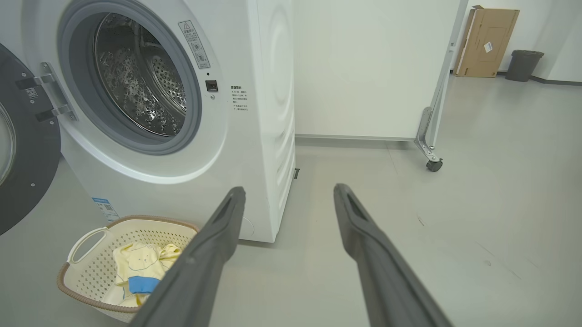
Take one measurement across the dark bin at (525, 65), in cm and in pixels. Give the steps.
True size ≈ 25.7 cm
Opposite edges: (510, 61), (535, 68)
Size in the image = √((535 - 510)² + (68 - 61)²) = 26 px
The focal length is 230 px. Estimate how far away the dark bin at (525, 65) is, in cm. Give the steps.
Distance = focal length × true size / size in the image = 230 × 25.7 / 26 = 227.3 cm
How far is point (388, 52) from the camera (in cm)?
90.7
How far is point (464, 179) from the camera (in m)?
0.897
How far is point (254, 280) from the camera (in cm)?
58.2
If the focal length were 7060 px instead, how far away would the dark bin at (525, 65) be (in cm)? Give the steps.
Distance = focal length × true size / size in the image = 7060 × 25.7 / 26 = 6978.5 cm
